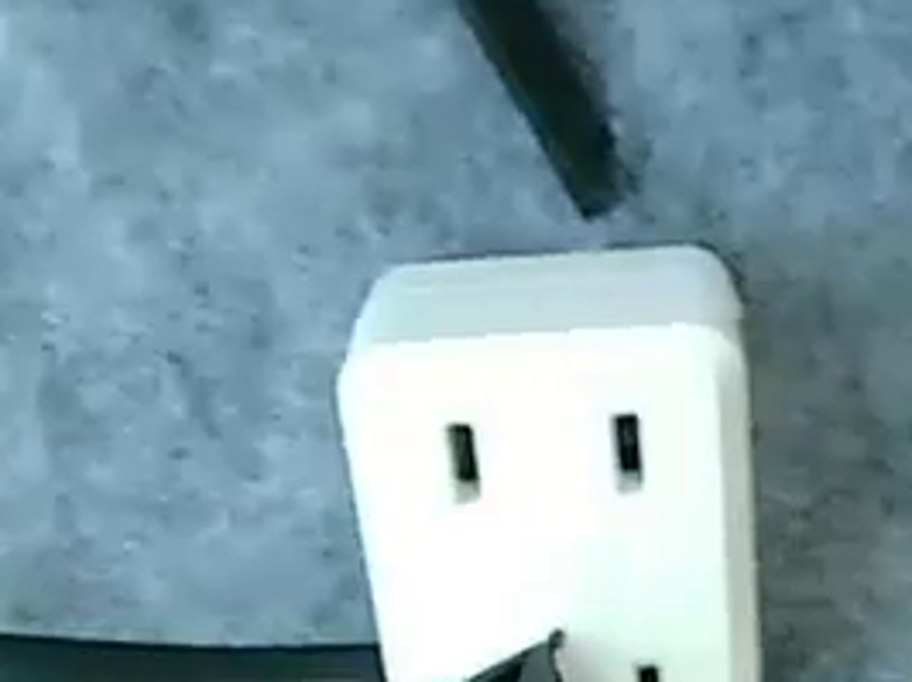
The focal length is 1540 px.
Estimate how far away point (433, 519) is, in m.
0.120
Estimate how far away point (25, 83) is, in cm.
11.8
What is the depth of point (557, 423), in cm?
11.6
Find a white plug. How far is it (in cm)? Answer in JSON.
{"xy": [543, 412], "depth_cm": 11.5}
